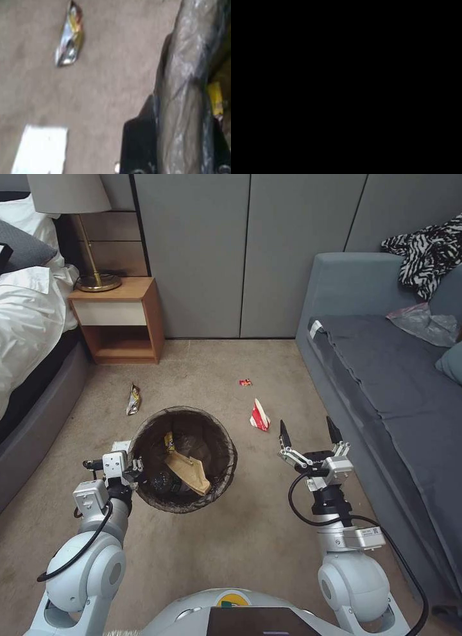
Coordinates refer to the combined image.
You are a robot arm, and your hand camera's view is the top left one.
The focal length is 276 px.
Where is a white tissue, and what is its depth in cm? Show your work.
Pixel: (40, 165)
Edge pixels: (14, 158), (64, 163)
Apparent span = √((64 − 14)² + (163 − 158)²) = 50 px
Actual span ≈ 10.4 cm
Depth = focal length × actual span ÷ apparent span = 276 × 10.4 ÷ 50 = 57.4 cm
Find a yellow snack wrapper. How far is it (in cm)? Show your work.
Pixel: (69, 37)
Edge pixels: (63, 30), (83, 35)
Apparent span = √((83 − 63)² + (35 − 30)²) = 21 px
Actual span ≈ 6.1 cm
Depth = focal length × actual span ÷ apparent span = 276 × 6.1 ÷ 21 = 80.2 cm
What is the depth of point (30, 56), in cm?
74.9
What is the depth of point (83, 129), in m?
0.633
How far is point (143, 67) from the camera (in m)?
0.771
